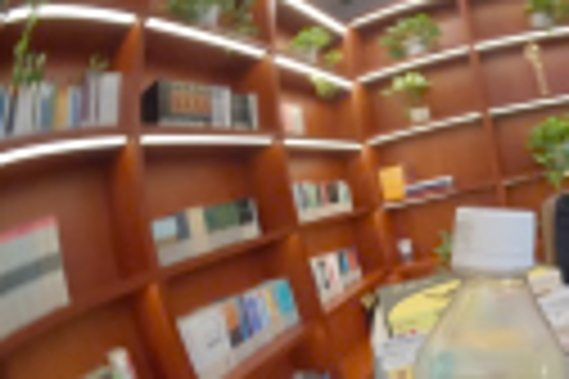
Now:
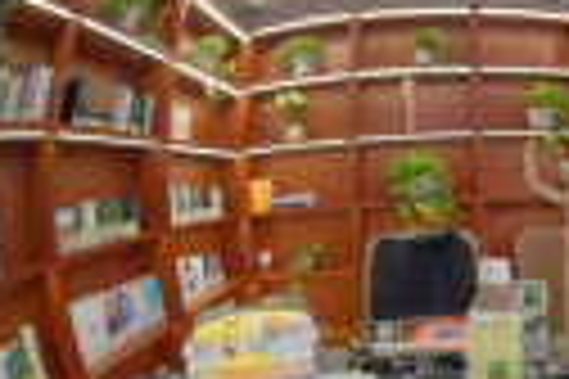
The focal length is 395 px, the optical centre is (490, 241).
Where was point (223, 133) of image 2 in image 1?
[340, 125]
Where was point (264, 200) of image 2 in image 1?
[396, 188]
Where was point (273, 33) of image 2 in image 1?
[374, 20]
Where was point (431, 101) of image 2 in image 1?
[558, 64]
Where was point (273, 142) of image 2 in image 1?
[397, 127]
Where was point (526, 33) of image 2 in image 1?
out of view
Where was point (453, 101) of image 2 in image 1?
out of view
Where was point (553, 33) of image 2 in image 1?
out of view
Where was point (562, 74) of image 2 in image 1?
out of view
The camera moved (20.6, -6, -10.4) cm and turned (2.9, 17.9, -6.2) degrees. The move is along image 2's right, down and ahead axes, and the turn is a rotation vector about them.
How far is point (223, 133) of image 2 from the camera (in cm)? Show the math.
Match in image 1: (340, 125)
Lens distortion: too large to triangulate
Depth ~ 229.6 cm
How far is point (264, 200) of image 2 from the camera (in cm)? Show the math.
Match in image 1: (396, 188)
Lens distortion: too large to triangulate
Depth ~ 237.9 cm
